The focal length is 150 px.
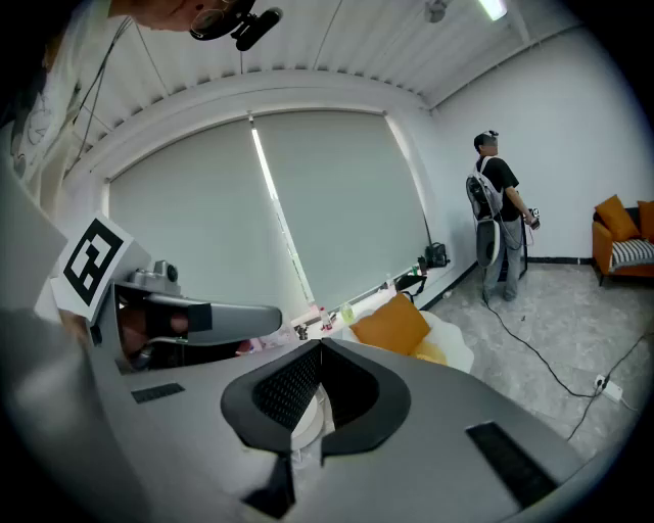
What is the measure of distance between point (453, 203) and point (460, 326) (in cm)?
158.3

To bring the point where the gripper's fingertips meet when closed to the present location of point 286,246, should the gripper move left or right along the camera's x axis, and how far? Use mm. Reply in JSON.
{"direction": "left", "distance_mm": 339}

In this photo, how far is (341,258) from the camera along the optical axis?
1436 mm

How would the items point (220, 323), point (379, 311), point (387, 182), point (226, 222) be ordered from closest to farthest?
point (220, 323), point (379, 311), point (226, 222), point (387, 182)

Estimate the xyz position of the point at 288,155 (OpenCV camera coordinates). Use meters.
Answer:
(-0.343, -1.004, 1.251)

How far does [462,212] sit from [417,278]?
135.3cm

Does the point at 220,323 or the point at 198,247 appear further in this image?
the point at 198,247

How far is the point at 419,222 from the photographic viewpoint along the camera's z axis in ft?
5.76

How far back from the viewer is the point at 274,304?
4.389ft

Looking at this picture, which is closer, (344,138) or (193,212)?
(193,212)

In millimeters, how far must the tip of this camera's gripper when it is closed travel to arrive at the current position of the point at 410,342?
1011

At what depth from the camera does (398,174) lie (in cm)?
164.0

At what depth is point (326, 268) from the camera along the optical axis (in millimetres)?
1392

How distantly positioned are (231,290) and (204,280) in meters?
0.25

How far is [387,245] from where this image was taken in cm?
159.9

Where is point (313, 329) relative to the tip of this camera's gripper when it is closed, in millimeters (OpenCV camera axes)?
(-103, 526, 1193)

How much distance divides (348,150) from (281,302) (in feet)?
5.56

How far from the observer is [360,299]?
1.55 meters

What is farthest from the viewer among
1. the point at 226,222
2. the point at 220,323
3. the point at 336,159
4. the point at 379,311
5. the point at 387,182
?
the point at 387,182

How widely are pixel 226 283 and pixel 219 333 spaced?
136.3cm

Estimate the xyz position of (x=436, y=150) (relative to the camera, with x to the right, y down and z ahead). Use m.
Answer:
(1.563, -1.592, 1.615)

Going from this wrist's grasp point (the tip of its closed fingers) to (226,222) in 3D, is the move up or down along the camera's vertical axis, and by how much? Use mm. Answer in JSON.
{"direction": "up", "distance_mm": 408}

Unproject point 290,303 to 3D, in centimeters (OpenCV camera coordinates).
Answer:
(-32.2, 37.1, 138.5)

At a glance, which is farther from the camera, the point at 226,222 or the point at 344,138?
the point at 344,138

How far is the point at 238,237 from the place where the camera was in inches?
47.77

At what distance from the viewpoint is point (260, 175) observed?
1227 millimetres

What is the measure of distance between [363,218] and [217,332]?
156.4 cm
